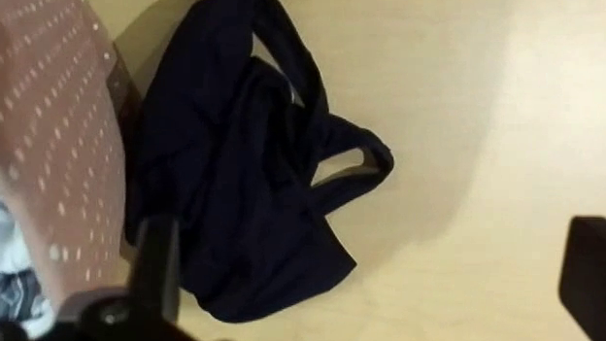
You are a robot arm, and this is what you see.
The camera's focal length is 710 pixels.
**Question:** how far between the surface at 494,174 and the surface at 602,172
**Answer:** Approximately 11.9 centimeters.

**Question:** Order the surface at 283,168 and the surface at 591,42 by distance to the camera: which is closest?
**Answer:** The surface at 283,168.

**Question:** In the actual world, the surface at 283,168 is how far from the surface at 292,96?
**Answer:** Approximately 7.2 centimeters.

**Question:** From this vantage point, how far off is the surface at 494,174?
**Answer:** Approximately 76.0 centimeters.

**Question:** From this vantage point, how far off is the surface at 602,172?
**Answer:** Approximately 78.2 centimeters.

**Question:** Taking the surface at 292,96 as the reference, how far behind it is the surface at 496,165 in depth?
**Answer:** Approximately 9.9 centimeters.

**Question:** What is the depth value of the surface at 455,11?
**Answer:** Approximately 69.6 centimeters.

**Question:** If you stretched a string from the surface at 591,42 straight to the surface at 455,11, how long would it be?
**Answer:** Approximately 14.4 centimeters.

